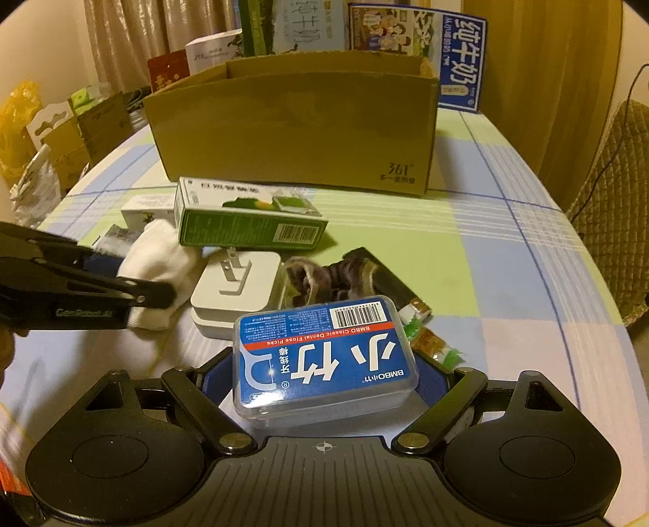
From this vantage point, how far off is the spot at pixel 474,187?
about 0.320 meters
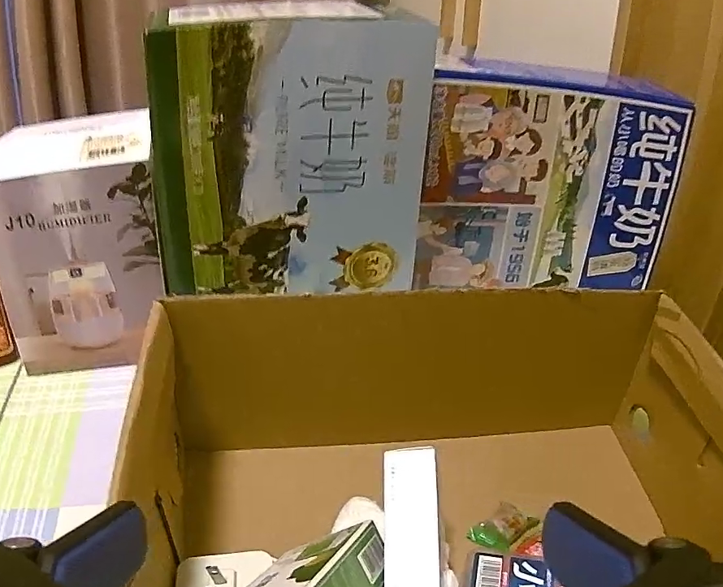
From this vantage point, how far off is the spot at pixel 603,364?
about 0.409 meters
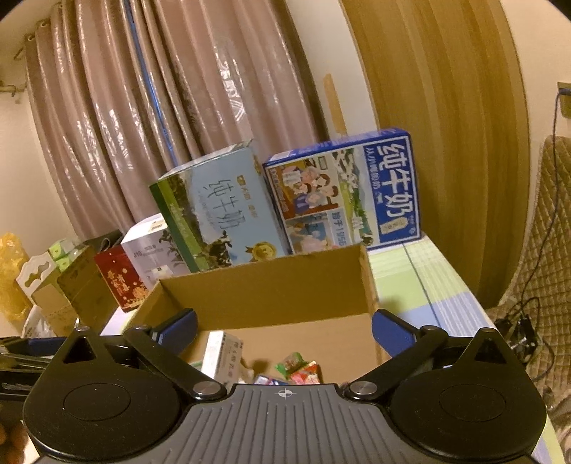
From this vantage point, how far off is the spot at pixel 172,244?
about 0.505 meters
